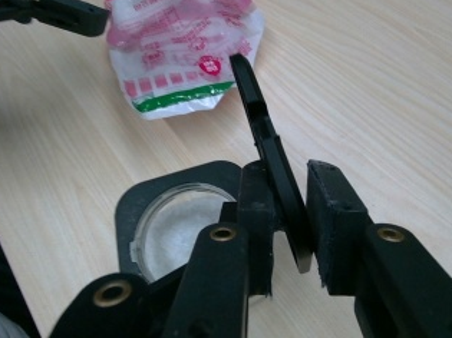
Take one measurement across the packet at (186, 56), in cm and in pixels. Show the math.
True size ≈ 13.3 cm
Edges: (111, 56), (254, 56)
Size in pixels = 254 - 111 = 143 px
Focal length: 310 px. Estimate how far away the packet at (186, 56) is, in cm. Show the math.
Distance = focal length · true size / size in pixels = 310 · 13.3 / 143 = 28.8 cm
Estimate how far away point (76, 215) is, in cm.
24.9
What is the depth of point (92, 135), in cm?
28.3
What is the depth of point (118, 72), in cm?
26.9
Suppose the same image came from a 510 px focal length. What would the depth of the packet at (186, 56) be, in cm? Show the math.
Distance = focal length · true size / size in pixels = 510 · 13.3 / 143 = 47.4 cm
